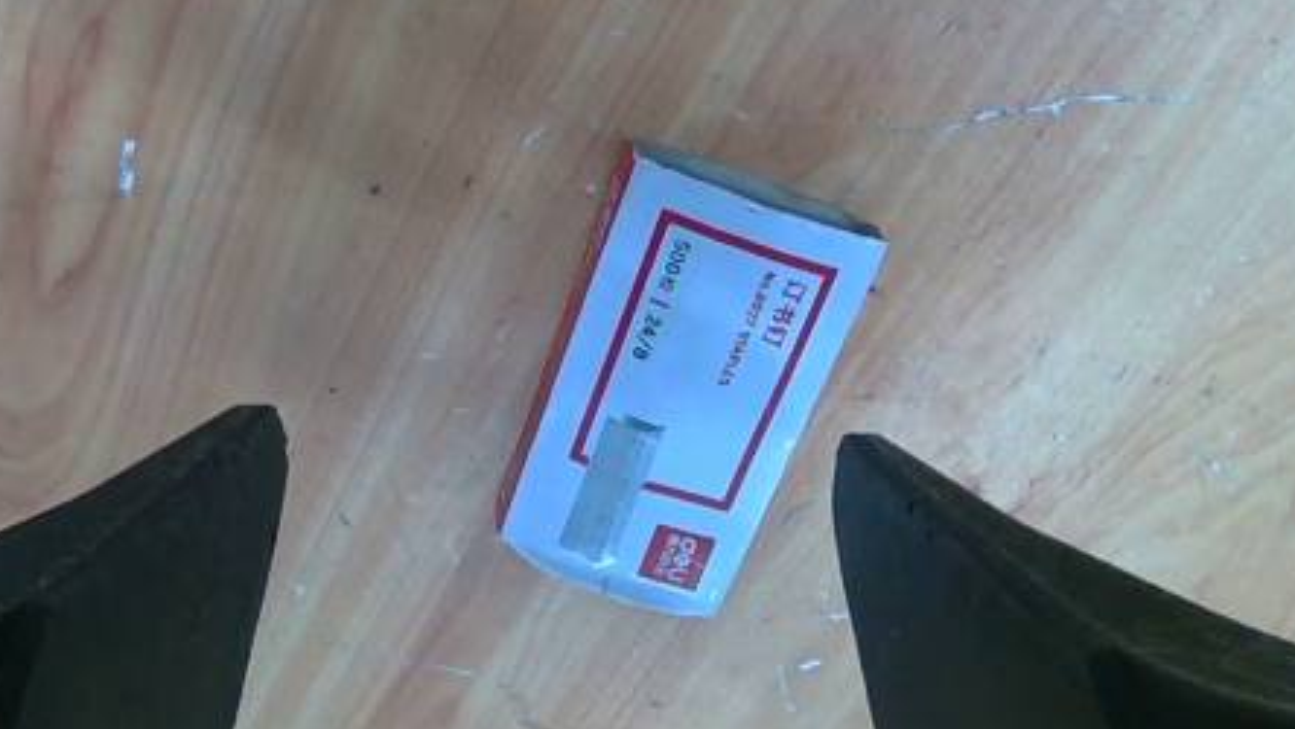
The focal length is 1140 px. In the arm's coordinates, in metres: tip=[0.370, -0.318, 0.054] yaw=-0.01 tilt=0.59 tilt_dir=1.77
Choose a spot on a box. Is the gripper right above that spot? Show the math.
Box: pixel (724, 284)
Spot straight below the gripper: (576, 377)
Gap right in the image ≈ 0.021 m
Gap up in the image ≈ 0.016 m
Image right, in the arm's axes = (cos(yaw), sin(yaw)) = (cos(-0.01), sin(-0.01)) = (1.000, -0.010)
Image up, in the arm's axes = (-sin(yaw), cos(yaw)) = (0.010, 1.000)
Move = gap right * image right + gap up * image up = 0.021 * (1.000, -0.010) + 0.016 * (0.010, 1.000) = (0.021, 0.016) m
Goal = tip + move = (0.370, -0.318) + (0.021, 0.016) = (0.391, -0.302) m
Length of the move = sqrt(0.021^2 + 0.016^2) = 0.026 m
Lined up (within 0.02 m)? 0.026 >= 0.02, so no
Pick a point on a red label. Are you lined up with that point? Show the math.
Red label: pixel (678, 552)
Spot straight below the gripper: (576, 377)
Gap right in the image ≈ 0.016 m
Gap up in the image ≈ -0.029 m
Image right, in the arm's axes = (cos(yaw), sin(yaw)) = (cos(-0.01), sin(-0.01)) = (1.000, -0.010)
Image up, in the arm's axes = (-sin(yaw), cos(yaw)) = (0.010, 1.000)
Move = gap right * image right + gap up * image up = 0.016 * (1.000, -0.010) + (-0.029) * (0.010, 1.000) = (0.016, -0.029) m
Goal = tip + move = (0.370, -0.318) + (0.016, -0.029) = (0.386, -0.347) m
Length of the move = sqrt(0.016^2 + (-0.029)^2) = 0.033 m
Lined up (within 0.02 m)? 0.033 >= 0.02, so no
